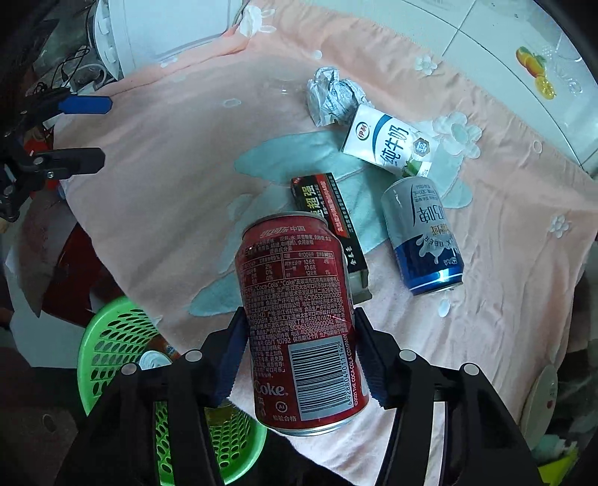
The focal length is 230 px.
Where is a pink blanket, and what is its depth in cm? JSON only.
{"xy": [168, 168], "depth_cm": 21.5}
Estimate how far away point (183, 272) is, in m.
0.178
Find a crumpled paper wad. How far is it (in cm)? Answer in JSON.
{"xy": [333, 95], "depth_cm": 22.6}
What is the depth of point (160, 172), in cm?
21.1
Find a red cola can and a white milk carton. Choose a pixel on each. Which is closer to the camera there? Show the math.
Red cola can: pixel (299, 318), depth ~ 9.6 cm
White milk carton: pixel (389, 144), depth ~ 22.3 cm
Comparison: 9.6 < 22.3
Answer: red cola can
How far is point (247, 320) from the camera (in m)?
0.107
